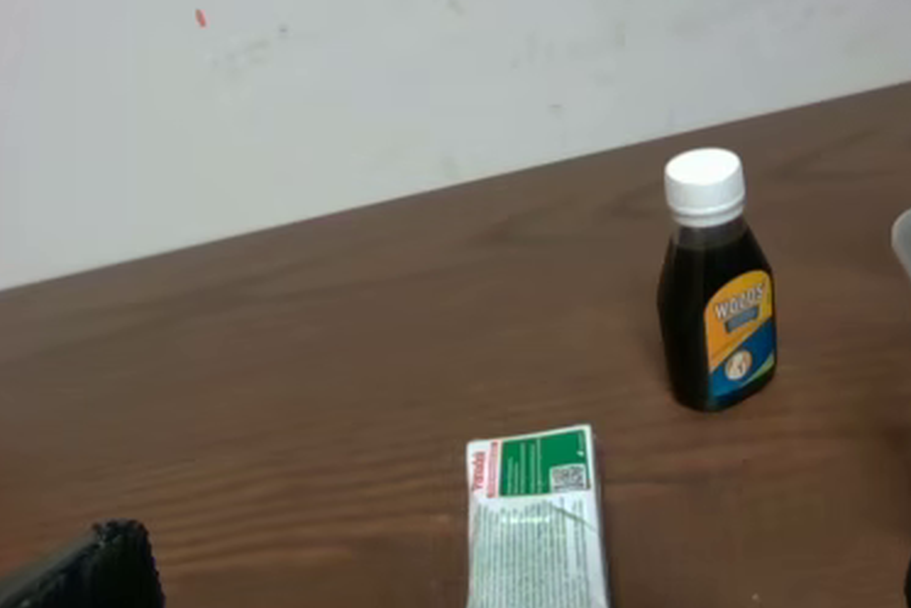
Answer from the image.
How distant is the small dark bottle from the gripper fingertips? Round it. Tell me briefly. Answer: About 24 cm straight-line.
